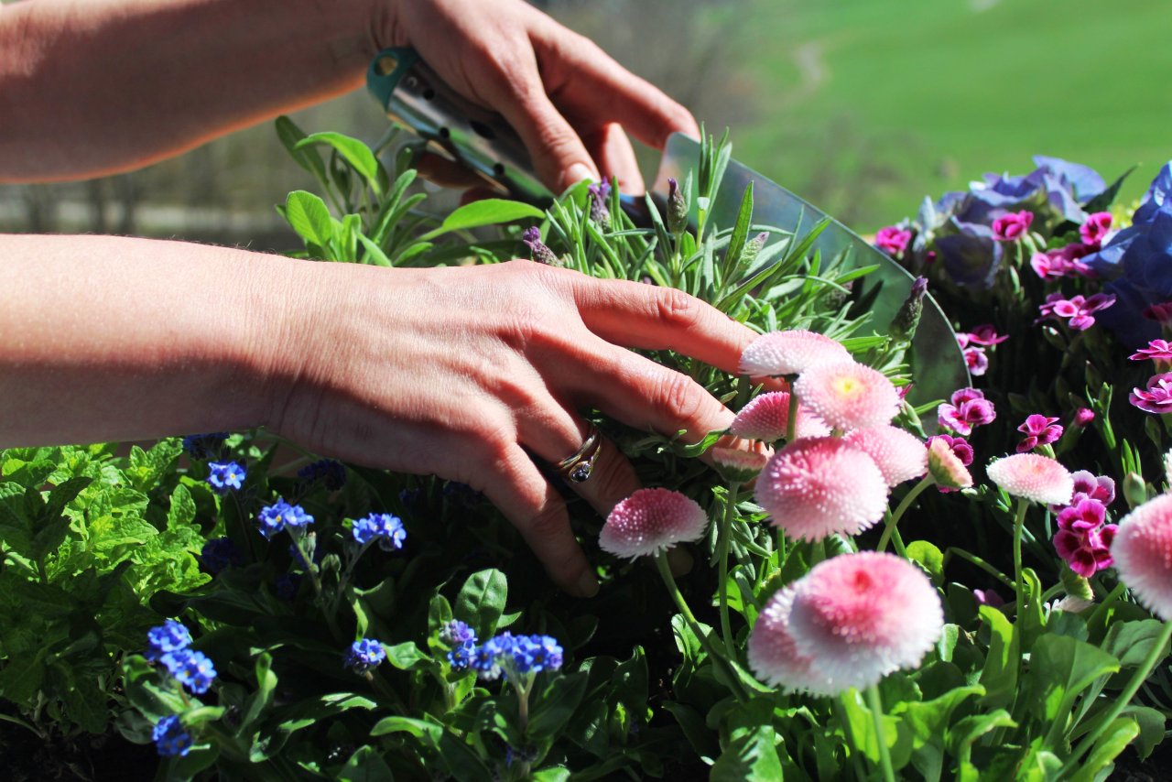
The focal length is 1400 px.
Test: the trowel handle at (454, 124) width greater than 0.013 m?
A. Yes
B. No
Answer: A
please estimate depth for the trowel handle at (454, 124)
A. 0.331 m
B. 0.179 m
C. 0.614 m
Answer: C
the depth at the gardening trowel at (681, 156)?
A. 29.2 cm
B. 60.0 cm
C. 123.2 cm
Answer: B
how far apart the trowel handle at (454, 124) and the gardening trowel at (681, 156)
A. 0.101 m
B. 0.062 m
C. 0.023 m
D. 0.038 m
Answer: A
